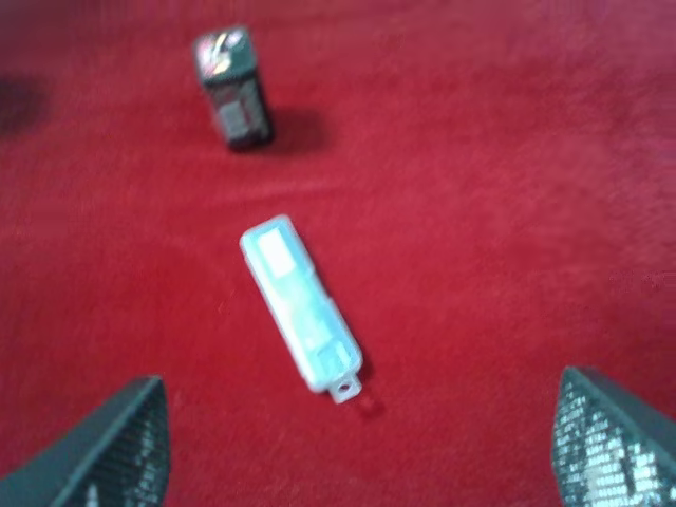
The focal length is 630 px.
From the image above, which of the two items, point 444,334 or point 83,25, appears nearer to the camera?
point 444,334

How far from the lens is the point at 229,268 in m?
0.452

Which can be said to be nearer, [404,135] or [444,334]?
[444,334]

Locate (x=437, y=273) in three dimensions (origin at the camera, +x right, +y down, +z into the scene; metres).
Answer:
(0.070, 0.011, 0.435)

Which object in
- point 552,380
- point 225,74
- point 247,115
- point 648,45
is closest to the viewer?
point 552,380

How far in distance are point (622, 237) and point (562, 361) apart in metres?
0.102

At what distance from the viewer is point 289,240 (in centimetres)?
44.2

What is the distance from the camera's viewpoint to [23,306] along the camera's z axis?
0.454 m

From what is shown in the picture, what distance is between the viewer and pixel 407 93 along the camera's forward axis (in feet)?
1.695

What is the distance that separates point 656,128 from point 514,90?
0.350 ft

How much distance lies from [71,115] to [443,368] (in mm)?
373

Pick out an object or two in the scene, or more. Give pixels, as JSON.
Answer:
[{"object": "clear plastic case", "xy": [301, 306]}]

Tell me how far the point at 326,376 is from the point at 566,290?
0.167 m

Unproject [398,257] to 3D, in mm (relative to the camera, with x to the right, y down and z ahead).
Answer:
(44, 0, 444)

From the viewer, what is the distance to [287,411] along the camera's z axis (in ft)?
1.303

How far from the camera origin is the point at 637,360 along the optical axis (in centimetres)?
39.1

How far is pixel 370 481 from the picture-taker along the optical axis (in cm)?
37.2

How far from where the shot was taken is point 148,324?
1.433ft
